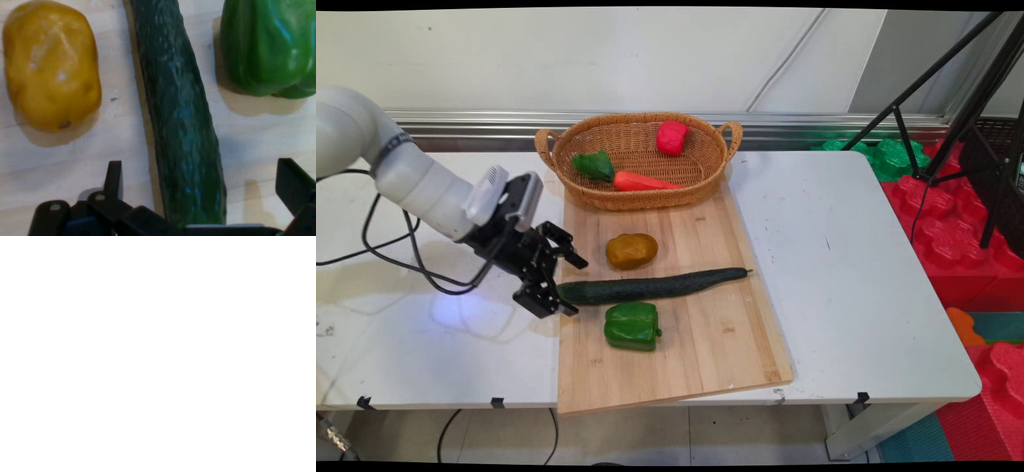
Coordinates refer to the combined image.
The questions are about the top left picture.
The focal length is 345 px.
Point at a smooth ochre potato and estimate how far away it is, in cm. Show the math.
Position in the image: (49, 65)
Opposite edges: (4, 70), (97, 59)
Apparent span = √((97 - 4)² + (70 - 59)²) = 94 px
Actual span ≈ 5.5 cm
Depth = focal length × actual span / apparent span = 345 × 5.5 / 94 = 20.2 cm
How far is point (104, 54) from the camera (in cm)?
26.1
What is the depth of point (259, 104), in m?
0.242
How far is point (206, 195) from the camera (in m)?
0.188
